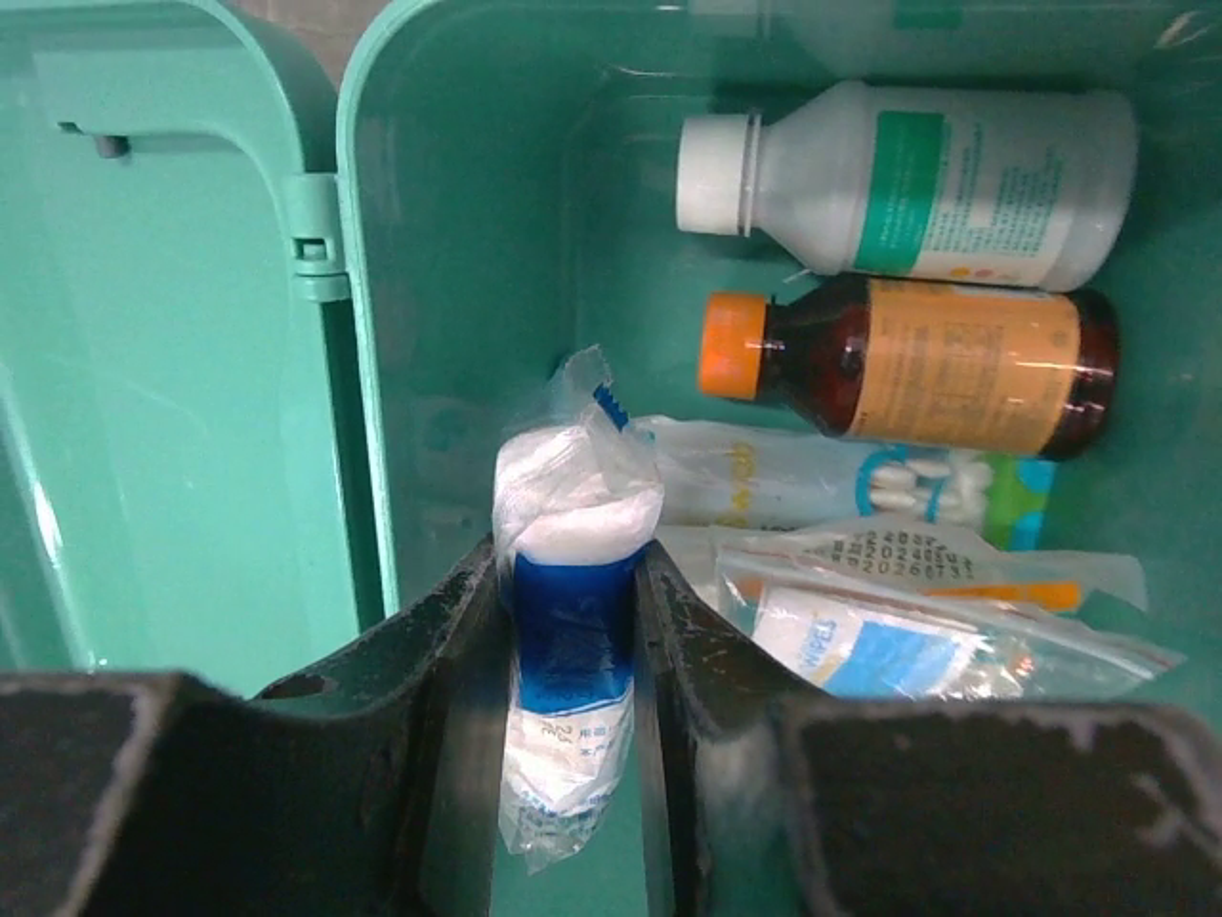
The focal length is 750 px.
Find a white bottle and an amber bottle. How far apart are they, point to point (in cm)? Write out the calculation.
White bottle: pixel (961, 186), depth ≈ 16.1 cm
Amber bottle: pixel (898, 362), depth ≈ 17.8 cm
Difference in the image plane ≈ 3.7 cm
Depth difference = 17.8 − 16.1 = 1.7 cm
Distance = √(difference in the image plane² + depth difference²) = √(3.7² + 1.7²) = 4.1 cm
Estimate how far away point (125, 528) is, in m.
0.22
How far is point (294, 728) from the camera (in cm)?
4.1
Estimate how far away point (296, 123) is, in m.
0.11
